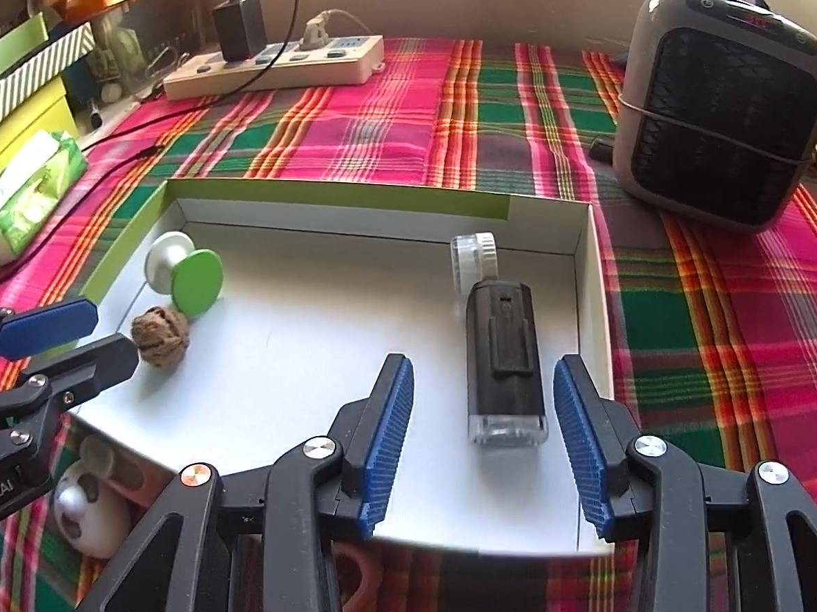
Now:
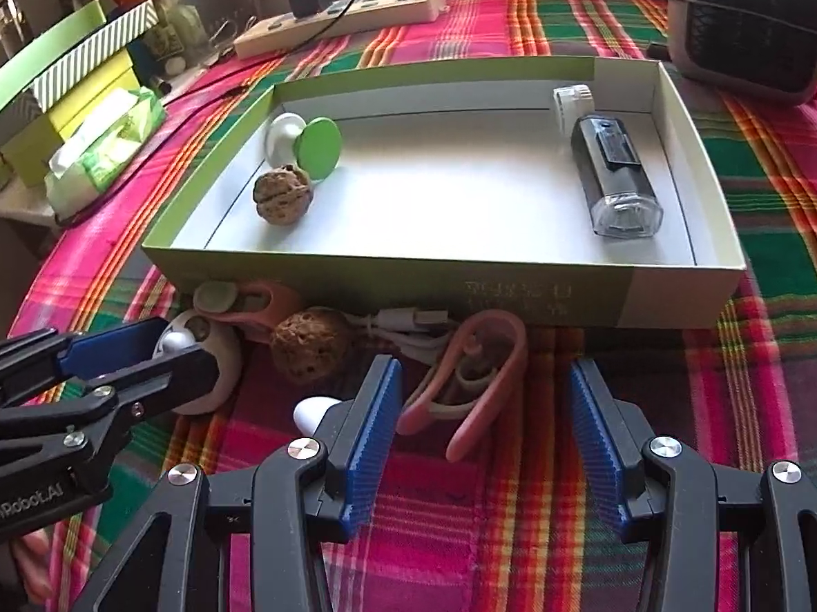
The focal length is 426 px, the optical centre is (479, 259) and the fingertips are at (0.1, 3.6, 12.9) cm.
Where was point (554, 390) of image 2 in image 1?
[406, 609]
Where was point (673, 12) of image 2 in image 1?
[623, 119]
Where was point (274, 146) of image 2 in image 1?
[155, 272]
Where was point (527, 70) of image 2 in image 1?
[432, 202]
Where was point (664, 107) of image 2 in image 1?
[585, 263]
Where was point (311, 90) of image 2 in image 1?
[206, 190]
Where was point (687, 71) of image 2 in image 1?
[630, 190]
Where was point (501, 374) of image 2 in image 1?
[351, 600]
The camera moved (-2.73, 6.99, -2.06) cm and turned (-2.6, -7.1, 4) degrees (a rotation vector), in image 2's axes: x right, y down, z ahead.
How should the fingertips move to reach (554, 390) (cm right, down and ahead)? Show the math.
Match in image 1: (406, 609)
Lens distortion: too large to triangulate
Depth by eye ≈ 13.2 cm
Right of the camera ≈ 2.4 cm
Down from the camera ≈ 4.2 cm
From the fingertips = (right, down, depth) - fingertips = (2.4, 4.2, 13.2) - (0.1, 3.6, 12.9) = (2.3, 0.6, 0.3) cm
Between the fingers? maybe
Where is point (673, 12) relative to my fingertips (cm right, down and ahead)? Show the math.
Match in image 1: (623, 119)
Lens distortion: too large to triangulate
Depth by eye ≈ 22.7 cm
Right of the camera ≈ 12.9 cm
Down from the camera ≈ -16.5 cm
From the fingertips = (right, down, depth) - fingertips = (12.9, -16.5, 22.7) - (0.1, 3.6, 12.9) = (12.8, -20.1, 9.8) cm
Between the fingers? no
